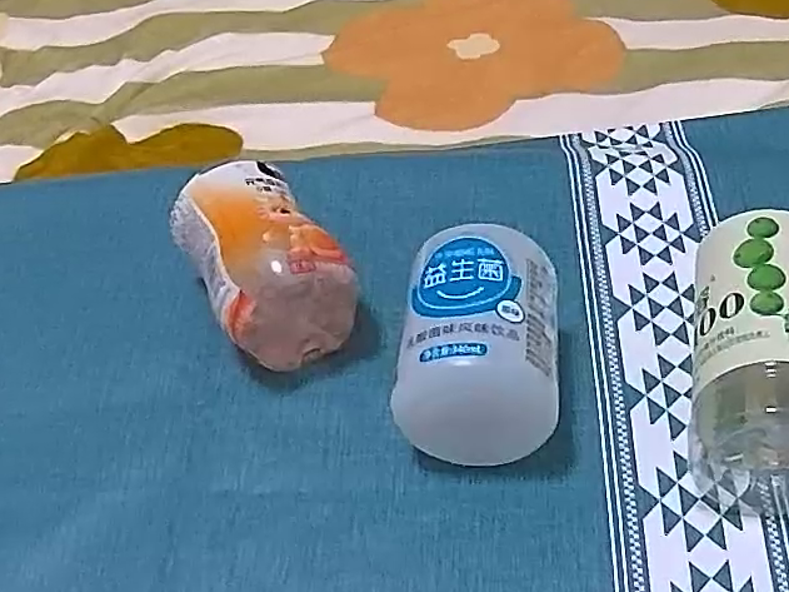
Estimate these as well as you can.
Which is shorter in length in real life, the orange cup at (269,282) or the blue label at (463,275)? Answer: blue label
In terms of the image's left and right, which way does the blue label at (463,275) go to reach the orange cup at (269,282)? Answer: left
